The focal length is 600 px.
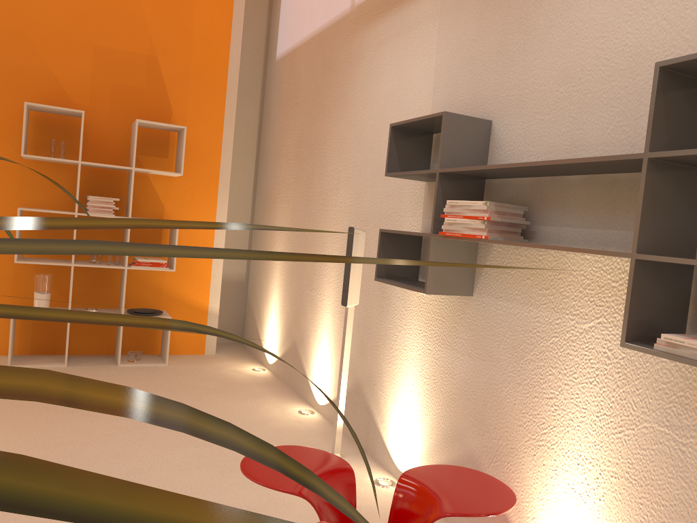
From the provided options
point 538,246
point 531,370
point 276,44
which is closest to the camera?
point 538,246

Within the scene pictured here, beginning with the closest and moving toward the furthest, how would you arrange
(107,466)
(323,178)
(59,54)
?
1. (107,466)
2. (323,178)
3. (59,54)

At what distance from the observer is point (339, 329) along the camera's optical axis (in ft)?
13.2

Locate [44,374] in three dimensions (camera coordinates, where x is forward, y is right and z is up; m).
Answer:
(0.27, -0.14, -0.05)

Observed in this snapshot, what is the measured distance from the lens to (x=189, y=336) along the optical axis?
5536 mm

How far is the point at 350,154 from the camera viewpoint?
402 centimetres

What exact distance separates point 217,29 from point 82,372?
314 centimetres

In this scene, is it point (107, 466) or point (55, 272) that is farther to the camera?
point (55, 272)

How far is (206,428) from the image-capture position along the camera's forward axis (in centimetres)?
29

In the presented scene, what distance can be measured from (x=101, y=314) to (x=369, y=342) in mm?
3319

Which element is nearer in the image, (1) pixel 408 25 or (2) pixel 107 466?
(2) pixel 107 466

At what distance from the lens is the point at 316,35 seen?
4.74 m

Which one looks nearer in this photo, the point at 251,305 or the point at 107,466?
the point at 107,466

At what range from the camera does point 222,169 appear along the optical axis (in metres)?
5.52

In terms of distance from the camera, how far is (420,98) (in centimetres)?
325

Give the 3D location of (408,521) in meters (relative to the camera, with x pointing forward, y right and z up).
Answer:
(2.04, 0.20, -0.88)

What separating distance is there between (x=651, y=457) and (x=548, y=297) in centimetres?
66

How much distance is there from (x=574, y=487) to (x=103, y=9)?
16.2 ft

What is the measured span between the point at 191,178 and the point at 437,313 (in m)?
3.21

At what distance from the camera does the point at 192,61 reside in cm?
532

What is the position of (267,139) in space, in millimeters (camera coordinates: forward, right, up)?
(5756, -776, 1158)

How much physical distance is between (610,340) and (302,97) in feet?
11.6

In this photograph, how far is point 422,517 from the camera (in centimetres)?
200
